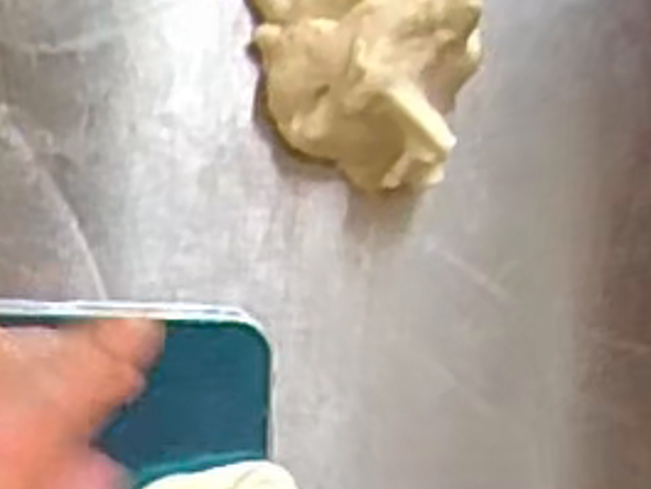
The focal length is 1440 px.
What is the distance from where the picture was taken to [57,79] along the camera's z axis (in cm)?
41.0

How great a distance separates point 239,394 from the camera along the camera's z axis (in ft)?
1.229

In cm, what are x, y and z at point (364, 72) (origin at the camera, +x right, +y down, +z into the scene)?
(1.0, -4.6, 39.8)

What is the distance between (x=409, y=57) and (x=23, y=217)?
116 millimetres

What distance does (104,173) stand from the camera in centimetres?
42.1

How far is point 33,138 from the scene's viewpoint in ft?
1.337

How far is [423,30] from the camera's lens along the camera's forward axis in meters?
0.403

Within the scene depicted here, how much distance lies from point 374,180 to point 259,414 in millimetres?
80

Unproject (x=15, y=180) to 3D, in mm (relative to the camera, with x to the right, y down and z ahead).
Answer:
(-88, -18, 406)

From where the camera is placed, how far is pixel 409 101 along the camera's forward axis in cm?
39.8

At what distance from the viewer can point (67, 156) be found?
1.354ft

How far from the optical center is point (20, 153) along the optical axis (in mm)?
406

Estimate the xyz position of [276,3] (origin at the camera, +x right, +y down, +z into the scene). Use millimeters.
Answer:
(-14, -69, 422)

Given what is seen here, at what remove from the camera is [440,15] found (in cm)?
40.3
